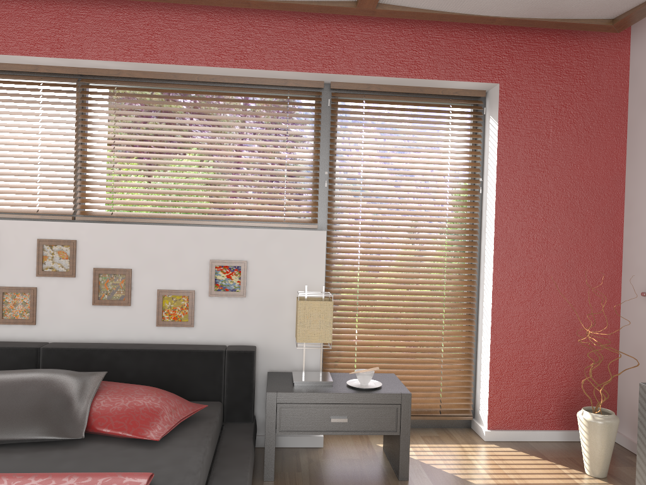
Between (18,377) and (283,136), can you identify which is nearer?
(18,377)

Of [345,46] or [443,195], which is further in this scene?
[443,195]

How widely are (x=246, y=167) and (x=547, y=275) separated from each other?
74.8 inches

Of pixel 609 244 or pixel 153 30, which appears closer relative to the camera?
pixel 153 30

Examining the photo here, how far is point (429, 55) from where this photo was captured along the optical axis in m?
3.25

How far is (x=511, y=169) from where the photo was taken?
330 centimetres

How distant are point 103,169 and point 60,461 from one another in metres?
1.81

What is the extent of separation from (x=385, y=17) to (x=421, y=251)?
140 centimetres

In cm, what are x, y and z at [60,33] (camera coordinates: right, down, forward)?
(-144, -115, 307)

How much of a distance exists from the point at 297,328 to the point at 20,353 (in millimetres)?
1390

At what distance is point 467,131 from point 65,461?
2745 mm

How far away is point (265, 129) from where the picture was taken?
341cm

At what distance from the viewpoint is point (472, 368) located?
3.47 m

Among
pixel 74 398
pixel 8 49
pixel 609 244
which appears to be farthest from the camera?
pixel 609 244

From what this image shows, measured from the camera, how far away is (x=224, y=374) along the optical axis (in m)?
2.90

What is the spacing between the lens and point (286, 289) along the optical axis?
309 cm

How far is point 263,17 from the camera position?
10.4ft

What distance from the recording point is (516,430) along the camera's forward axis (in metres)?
3.31

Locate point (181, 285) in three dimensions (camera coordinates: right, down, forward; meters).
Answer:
(-0.77, 0.23, 3.05)

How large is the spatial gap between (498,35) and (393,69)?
66cm

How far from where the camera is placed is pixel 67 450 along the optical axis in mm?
2156

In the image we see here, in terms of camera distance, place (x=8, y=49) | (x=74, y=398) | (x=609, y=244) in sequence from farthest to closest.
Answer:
(x=609, y=244) → (x=8, y=49) → (x=74, y=398)

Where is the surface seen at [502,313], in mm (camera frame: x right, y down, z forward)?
(1059, 419, 3301)
